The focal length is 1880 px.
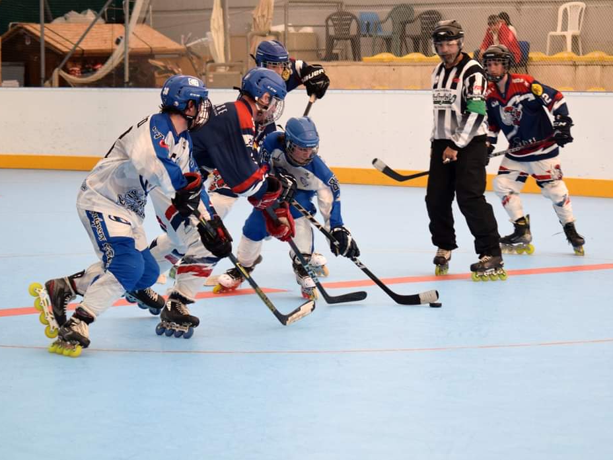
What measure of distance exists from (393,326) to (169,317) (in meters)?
1.13

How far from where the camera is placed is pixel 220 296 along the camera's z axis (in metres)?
10.3

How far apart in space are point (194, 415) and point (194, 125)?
188 cm

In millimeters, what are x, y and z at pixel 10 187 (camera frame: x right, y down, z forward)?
(-3312, -476, 20999)

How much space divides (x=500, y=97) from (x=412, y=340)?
514 centimetres

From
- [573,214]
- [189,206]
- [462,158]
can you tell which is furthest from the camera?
[573,214]

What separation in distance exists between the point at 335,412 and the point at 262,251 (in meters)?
7.21

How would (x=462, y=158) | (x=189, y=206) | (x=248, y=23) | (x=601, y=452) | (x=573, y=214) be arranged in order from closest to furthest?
1. (x=601, y=452)
2. (x=189, y=206)
3. (x=462, y=158)
4. (x=573, y=214)
5. (x=248, y=23)

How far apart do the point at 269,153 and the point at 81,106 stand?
1525cm

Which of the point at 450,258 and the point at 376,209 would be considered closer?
the point at 450,258

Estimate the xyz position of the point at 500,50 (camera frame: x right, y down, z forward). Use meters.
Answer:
(1.29, -1.20, 12.54)

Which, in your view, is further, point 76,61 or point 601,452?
point 76,61

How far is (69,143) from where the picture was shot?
2519cm

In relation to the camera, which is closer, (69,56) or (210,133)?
(210,133)

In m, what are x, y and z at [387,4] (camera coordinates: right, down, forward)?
(0.96, -2.66, 22.20)

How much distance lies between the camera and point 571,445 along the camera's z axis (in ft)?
18.4

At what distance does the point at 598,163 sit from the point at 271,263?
770cm

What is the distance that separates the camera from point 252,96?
29.3 feet

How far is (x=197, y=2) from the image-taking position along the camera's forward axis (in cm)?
2494

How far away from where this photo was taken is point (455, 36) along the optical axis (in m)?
11.1

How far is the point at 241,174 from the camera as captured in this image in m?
8.55

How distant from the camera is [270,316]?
9.30 metres

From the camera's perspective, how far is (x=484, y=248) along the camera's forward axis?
37.3 ft
